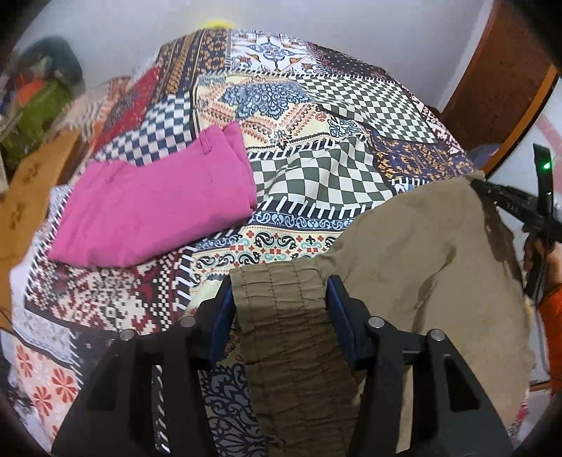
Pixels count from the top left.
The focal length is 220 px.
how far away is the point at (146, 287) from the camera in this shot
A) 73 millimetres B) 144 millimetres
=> B)
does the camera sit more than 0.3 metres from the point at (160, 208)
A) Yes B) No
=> B)
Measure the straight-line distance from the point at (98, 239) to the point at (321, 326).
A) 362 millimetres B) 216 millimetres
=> B)
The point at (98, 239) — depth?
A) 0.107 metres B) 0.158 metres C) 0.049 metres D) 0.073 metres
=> B)
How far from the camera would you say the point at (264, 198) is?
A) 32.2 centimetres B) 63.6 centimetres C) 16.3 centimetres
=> C)
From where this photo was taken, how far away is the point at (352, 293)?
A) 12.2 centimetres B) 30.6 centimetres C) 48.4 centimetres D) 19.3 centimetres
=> A)
